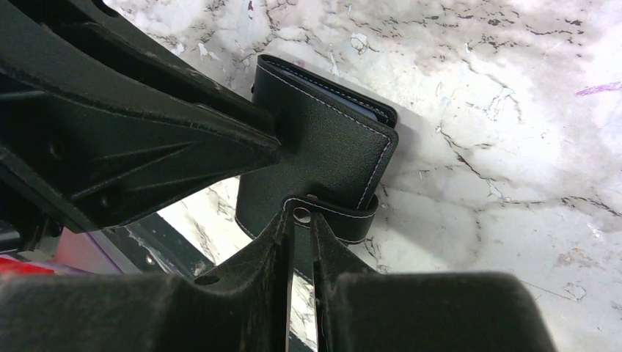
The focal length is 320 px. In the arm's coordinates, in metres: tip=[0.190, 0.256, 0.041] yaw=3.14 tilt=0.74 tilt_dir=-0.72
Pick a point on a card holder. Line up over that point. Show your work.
Card holder: at (335, 125)
Spot straight below the gripper: (333, 195)
Offset right in the picture ≈ 0.010 m
Offset up in the picture ≈ 0.043 m
Picture right, in the arm's axes = (cos(yaw), sin(yaw)) = (cos(3.14), sin(3.14)) = (-1.000, 0.002)
Picture up, in the arm's axes = (-sin(yaw), cos(yaw)) = (-0.002, -1.000)
Move = offset right × picture right + offset up × picture up = 0.010 × (-1.000, 0.002) + 0.043 × (-0.002, -1.000) = (-0.010, -0.043) m
Goal = tip + move = (0.190, 0.256) + (-0.010, -0.043) = (0.180, 0.213) m
Distance to move = √((-0.010)² + (-0.043)²) = 0.044 m
Lined up already (within 0.02 m)? 0.044 ≥ 0.02, so no
